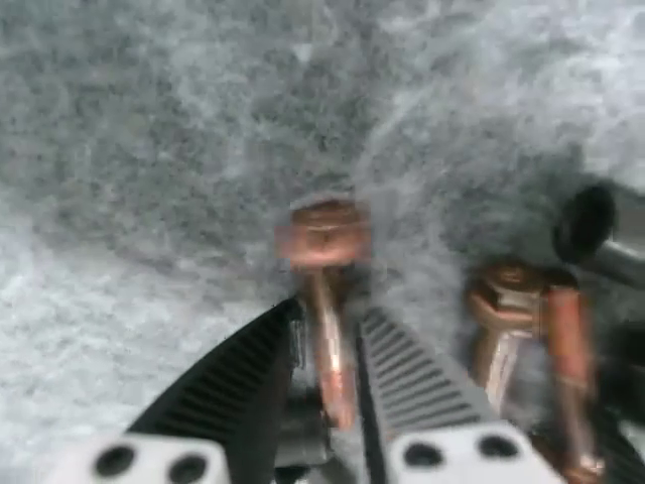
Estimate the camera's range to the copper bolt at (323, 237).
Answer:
109 millimeters.
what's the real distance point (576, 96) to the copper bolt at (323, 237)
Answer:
61 millimeters.
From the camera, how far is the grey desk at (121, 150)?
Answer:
104 millimeters.
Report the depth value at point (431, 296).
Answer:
119 millimeters.
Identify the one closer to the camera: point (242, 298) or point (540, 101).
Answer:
Point (540, 101).
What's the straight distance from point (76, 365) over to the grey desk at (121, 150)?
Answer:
74 millimeters.
